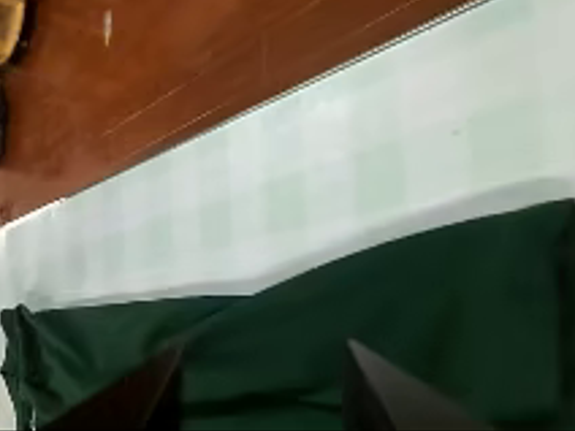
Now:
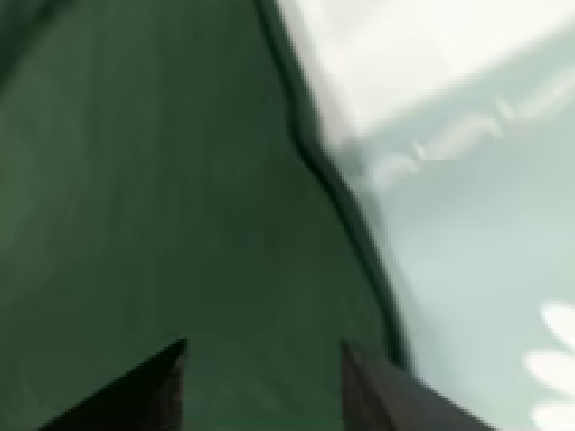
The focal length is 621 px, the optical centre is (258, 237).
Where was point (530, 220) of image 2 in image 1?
out of view
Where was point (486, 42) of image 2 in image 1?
out of view
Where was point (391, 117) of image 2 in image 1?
out of view
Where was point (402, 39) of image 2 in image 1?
out of view
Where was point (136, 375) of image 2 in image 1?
on the gripper
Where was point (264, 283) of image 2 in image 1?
out of view
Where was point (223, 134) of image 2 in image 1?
out of view
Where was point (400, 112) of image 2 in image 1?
out of view
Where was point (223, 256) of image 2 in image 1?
out of view
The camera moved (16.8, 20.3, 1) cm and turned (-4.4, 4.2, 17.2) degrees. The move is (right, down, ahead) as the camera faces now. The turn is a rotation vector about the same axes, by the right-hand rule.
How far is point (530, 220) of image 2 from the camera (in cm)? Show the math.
In image 1: out of view, so can't triangulate
Estimated depth ≈ 21.8 cm
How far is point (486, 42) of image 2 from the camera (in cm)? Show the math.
In image 1: out of view, so can't triangulate
Estimated depth ≈ 21.8 cm
